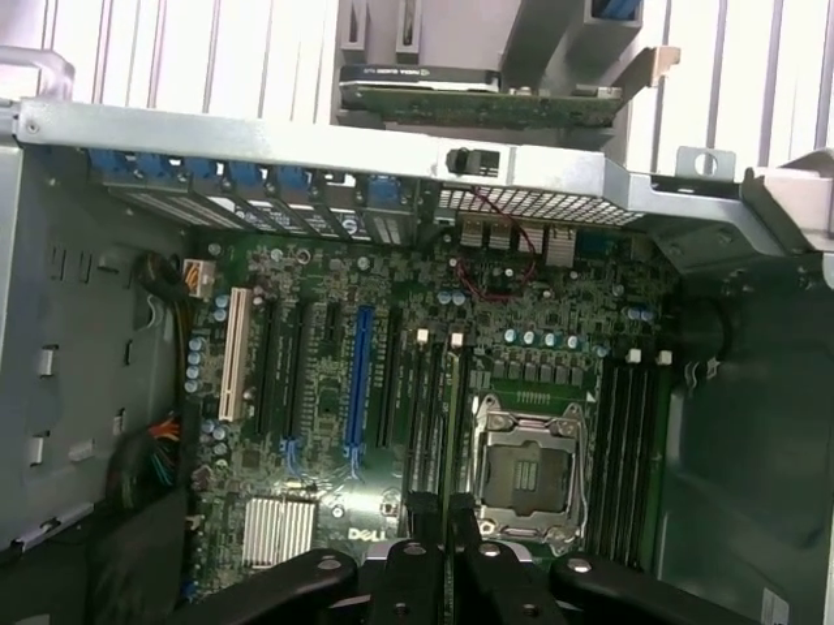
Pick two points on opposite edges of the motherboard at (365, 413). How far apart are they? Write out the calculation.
Real span ≈ 29.4 cm
Edges: (200, 414), (645, 412)
Span in pixels = √((645 − 200)² + (414 − 412)²) = 445 px
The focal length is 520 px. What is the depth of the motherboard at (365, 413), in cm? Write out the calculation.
Depth = focal length × real span ÷ span in pixels = 520 × 29.4 ÷ 445 = 34.4 cm
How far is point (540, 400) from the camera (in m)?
0.340
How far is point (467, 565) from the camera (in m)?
0.104
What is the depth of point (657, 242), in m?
0.292
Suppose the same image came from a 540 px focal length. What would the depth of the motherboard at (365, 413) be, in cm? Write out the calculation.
Depth = focal length × real span ÷ span in pixels = 540 × 29.4 ÷ 445 = 35.7 cm
